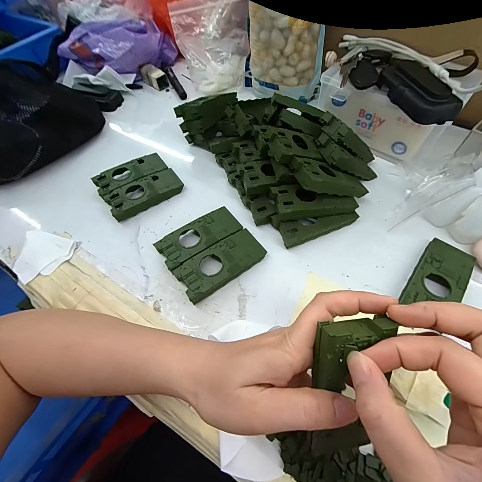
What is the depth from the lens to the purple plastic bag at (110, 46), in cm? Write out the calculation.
Edge pixels: (57, 48), (176, 46)
Real span across the view ≈ 23.9 cm
Span in pixels = sqrt((176 - 57)^2 + (48 - 46)^2) = 119 px
Focal length ≈ 250 px
Distance = focal length * real span / span in pixels = 250 * 23.9 / 119 = 50.2 cm
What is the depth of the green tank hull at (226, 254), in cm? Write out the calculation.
Edge pixels: (186, 294), (261, 244)
Real span across the view ≈ 10.7 cm
Span in pixels = sqrt((261 - 186)^2 + (294 - 244)^2) = 90 px
Distance = focal length * real span / span in pixels = 250 * 10.7 / 90 = 29.7 cm
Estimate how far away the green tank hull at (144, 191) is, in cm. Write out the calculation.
Edge pixels: (110, 210), (179, 179)
Real span across the view ≈ 11.0 cm
Span in pixels = sqrt((179 - 110)^2 + (210 - 179)^2) = 76 px
Distance = focal length * real span / span in pixels = 250 * 11.0 / 76 = 36.2 cm
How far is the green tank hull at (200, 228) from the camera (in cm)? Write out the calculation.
Edge pixels: (163, 256), (232, 215)
Real span across the view ≈ 10.3 cm
Span in pixels = sqrt((232 - 163)^2 + (256 - 215)^2) = 80 px
Distance = focal length * real span / span in pixels = 250 * 10.3 / 80 = 32.2 cm
